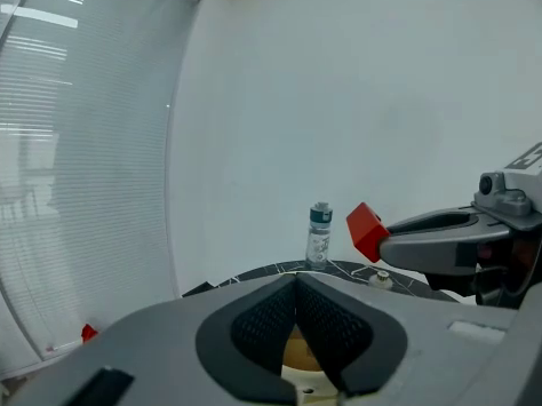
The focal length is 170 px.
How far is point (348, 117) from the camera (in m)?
0.735
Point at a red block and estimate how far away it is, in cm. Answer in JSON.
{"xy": [364, 229], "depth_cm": 14.3}
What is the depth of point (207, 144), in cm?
112.4
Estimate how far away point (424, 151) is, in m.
0.608
